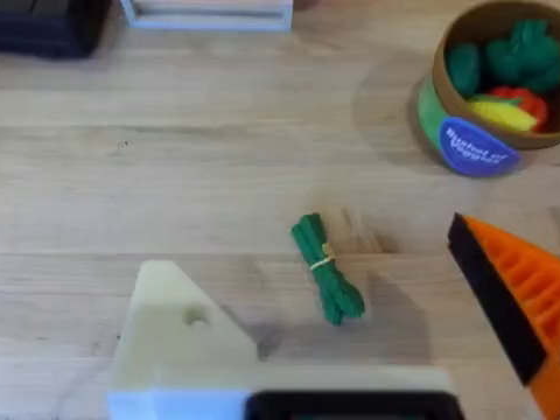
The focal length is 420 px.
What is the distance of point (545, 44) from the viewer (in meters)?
0.37

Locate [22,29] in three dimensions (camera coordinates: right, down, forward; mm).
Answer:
(-264, -185, 422)

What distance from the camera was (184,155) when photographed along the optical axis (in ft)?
1.38

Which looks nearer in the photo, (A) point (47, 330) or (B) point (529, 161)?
(A) point (47, 330)

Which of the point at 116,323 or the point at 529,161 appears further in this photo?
the point at 529,161

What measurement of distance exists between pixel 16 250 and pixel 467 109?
16.00 inches

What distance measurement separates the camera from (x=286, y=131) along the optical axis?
1.425ft

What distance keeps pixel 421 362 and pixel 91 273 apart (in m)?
0.30

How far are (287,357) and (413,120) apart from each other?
0.872ft

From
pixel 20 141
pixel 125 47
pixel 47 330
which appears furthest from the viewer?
pixel 125 47

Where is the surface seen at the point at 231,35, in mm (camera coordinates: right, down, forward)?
(-55, -196, 477)

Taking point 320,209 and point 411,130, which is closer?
point 320,209

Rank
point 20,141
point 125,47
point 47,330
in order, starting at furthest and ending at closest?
1. point 125,47
2. point 20,141
3. point 47,330

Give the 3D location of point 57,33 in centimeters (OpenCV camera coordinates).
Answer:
(-22.8, -18.2, 42.5)

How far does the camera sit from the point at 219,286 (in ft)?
1.24

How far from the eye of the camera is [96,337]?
35.8cm

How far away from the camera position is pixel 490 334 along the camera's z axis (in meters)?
0.37

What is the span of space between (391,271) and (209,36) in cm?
32.0

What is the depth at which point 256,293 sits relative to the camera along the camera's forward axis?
0.38 metres

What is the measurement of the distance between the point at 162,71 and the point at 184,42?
0.04 metres

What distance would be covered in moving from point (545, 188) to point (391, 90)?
176mm

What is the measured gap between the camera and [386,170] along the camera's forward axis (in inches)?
16.66

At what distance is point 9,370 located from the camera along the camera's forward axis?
0.35 metres
